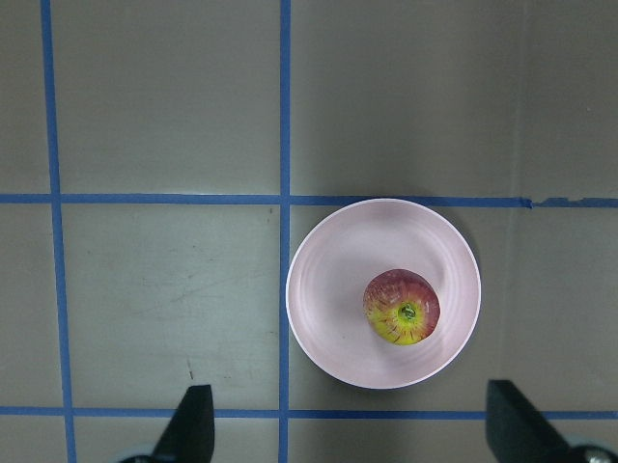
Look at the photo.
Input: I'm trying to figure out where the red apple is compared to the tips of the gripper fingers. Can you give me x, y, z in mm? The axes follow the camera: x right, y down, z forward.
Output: (68, 7, 250)
